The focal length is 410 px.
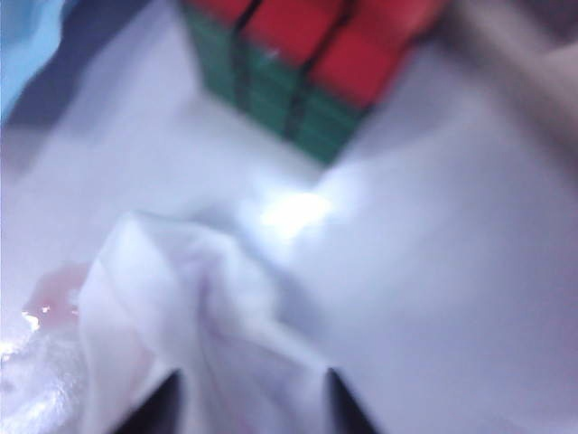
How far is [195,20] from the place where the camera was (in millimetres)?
109

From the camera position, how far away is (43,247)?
0.496 ft

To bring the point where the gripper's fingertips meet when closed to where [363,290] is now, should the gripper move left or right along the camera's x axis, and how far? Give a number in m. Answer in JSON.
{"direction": "right", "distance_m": 0.035}

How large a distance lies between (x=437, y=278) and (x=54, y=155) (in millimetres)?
151

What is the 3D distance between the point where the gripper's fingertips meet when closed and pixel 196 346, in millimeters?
41

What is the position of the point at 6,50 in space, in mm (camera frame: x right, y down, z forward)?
(-88, -51, 126)

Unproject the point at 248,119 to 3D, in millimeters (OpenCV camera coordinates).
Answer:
(-17, -37, 158)

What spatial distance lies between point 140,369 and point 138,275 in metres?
0.031

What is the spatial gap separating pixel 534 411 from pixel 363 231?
3.61 inches

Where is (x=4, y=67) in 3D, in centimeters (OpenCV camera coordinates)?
(-8.8, -4.5, 12.4)

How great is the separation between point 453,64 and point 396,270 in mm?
86

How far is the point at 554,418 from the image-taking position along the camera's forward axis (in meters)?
0.153

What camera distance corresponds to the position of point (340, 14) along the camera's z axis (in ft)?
0.343

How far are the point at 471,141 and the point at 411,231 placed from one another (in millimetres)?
44

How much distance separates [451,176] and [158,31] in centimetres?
12.7

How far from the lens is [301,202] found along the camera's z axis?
0.157 meters

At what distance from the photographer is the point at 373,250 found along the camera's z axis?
15.7 cm

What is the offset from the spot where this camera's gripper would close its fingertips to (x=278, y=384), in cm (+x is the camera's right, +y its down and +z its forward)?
(0.4, 1.9, 4.2)

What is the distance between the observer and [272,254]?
15.5 cm

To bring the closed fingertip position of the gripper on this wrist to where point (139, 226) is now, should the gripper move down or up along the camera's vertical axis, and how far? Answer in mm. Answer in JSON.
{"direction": "up", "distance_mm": 34}

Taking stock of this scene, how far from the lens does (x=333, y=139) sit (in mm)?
131

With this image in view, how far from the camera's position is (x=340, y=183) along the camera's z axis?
6.25 inches
